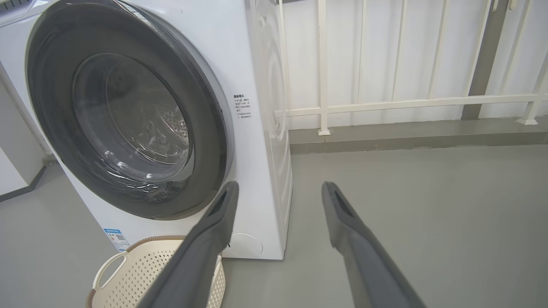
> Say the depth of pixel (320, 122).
127.5 cm
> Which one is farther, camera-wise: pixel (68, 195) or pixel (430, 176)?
pixel (68, 195)
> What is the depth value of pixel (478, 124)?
111.5 cm
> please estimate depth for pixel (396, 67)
106.2 cm
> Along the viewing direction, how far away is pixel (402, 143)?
110.0 cm
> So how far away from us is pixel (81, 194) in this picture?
60.3 cm
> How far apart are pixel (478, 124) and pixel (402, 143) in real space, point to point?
46.5 cm
